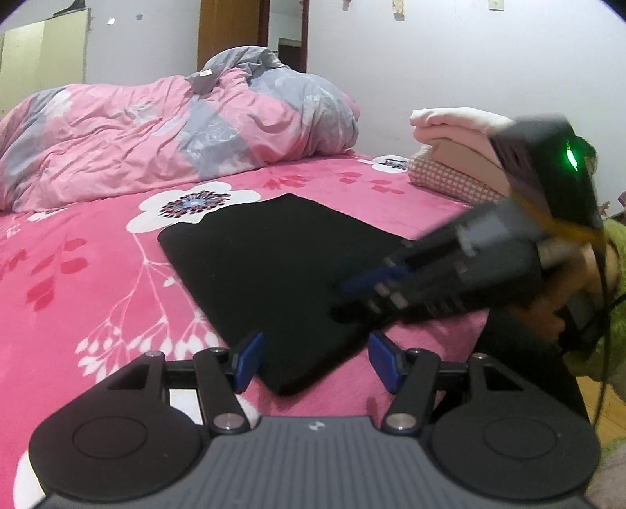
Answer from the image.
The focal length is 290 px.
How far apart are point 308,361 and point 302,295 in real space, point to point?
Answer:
approximately 8 centimeters
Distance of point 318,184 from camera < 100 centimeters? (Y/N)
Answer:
Y
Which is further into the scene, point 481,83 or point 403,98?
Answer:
point 403,98
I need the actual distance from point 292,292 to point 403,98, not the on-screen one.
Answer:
approximately 173 centimeters
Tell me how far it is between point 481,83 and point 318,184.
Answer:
approximately 124 centimeters
